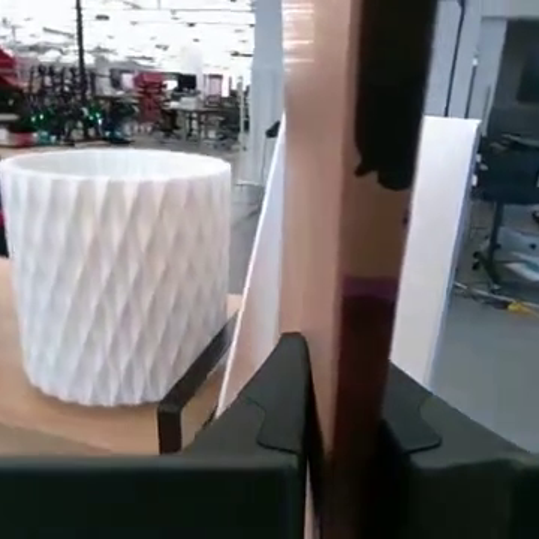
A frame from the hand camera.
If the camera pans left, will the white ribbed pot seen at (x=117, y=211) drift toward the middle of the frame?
yes
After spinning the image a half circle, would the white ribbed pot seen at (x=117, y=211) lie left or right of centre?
right
